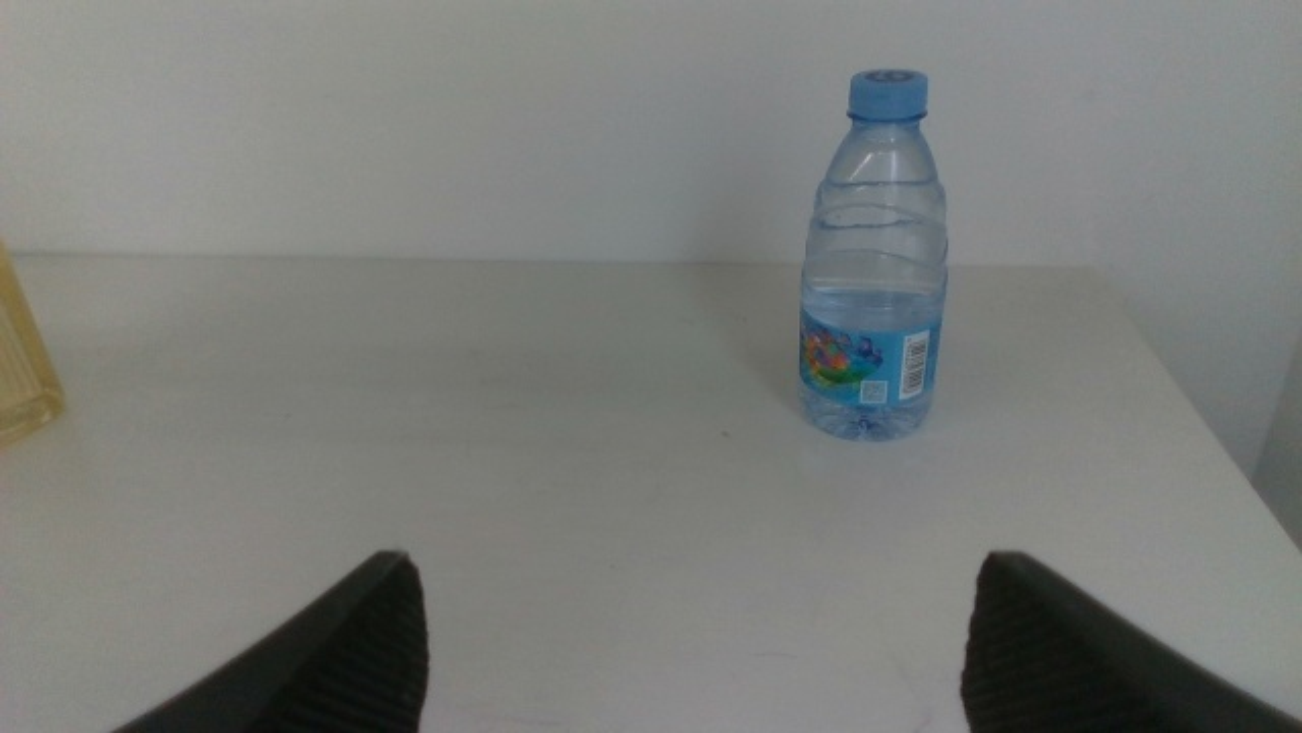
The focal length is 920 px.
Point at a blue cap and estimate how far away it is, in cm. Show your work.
Pixel: (888, 90)
Edges: (849, 95), (926, 95)
Size in the image = 926 - 849 = 77 px
Physical size ≈ 3.1 cm
Distance from the camera = focal length × physical size / size in the image = 920 × 3.1 / 77 = 37.0 cm
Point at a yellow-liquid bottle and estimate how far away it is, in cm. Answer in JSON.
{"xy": [29, 383], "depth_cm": 47.9}
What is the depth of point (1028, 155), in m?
0.593
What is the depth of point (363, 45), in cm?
60.9
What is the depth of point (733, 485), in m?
0.421
